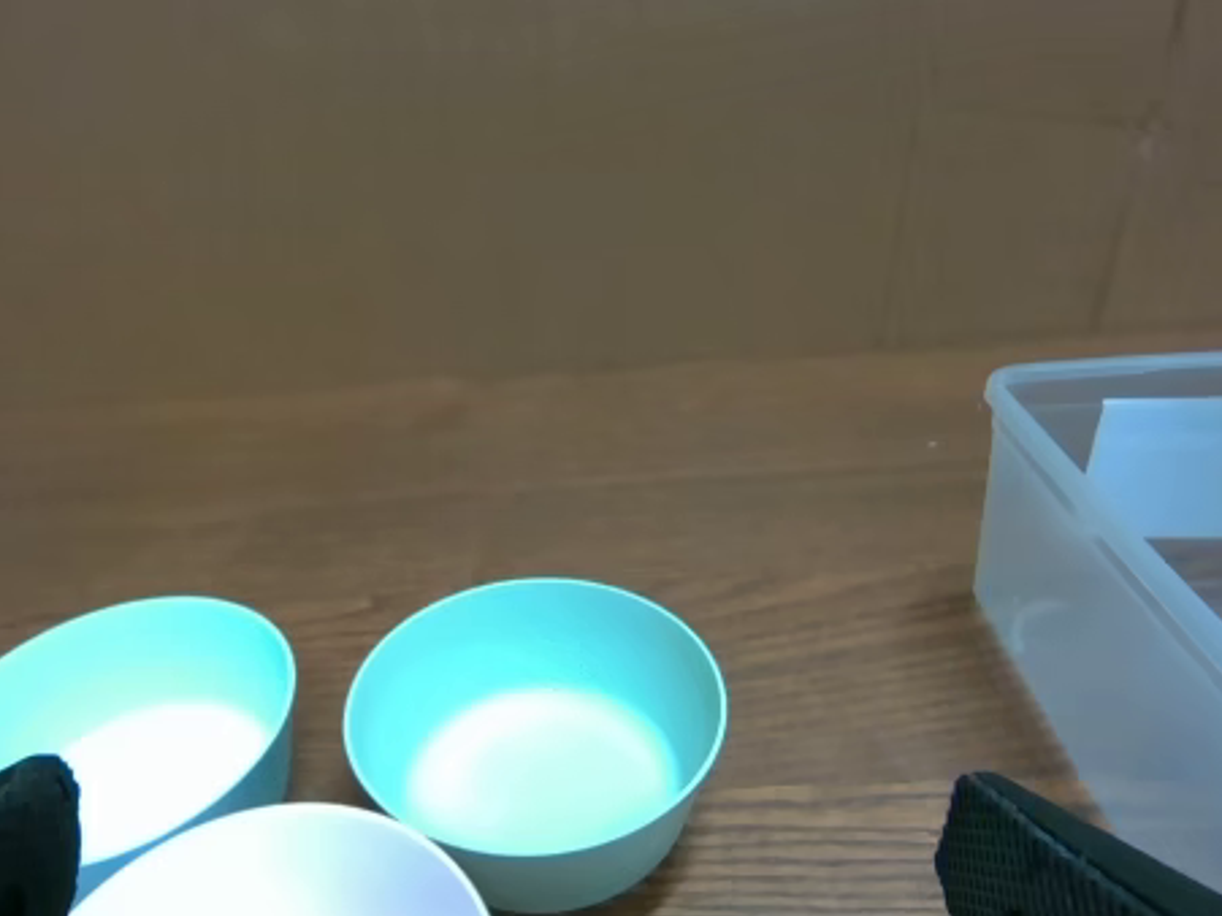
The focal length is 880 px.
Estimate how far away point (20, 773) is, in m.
0.086
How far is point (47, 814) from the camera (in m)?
0.089
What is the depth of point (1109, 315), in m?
0.591
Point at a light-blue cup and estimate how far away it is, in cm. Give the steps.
Position in the image: (535, 703)
Opposite edges: (419, 612), (674, 843)
Size in pixels = sqrt((674 - 419)^2 + (843 - 612)^2) = 344 px
Real size ≈ 11.7 cm
Depth = focal length * real size / size in pixels = 880 * 11.7 / 344 = 29.9 cm
